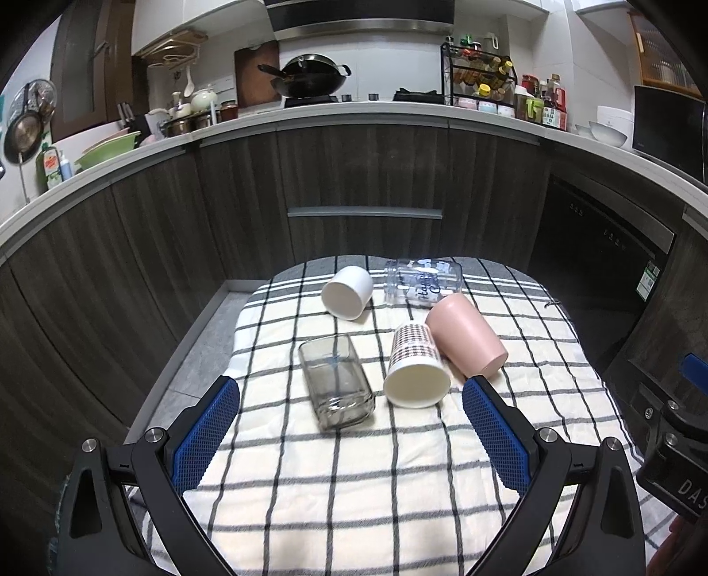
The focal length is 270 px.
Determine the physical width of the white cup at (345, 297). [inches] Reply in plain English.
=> The breadth of the white cup at (345, 297) is about 2.5 in.
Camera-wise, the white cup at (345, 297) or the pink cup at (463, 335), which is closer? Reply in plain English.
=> For the white cup at (345, 297) versus the pink cup at (463, 335), closer to the camera is the pink cup.
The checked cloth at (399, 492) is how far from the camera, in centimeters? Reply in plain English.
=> Measured from the camera, the checked cloth at (399, 492) is 21.5 cm away.
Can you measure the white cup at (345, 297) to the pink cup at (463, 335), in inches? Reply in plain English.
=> A string stretched from the white cup at (345, 297) to the pink cup at (463, 335) would measure 7.0 in.
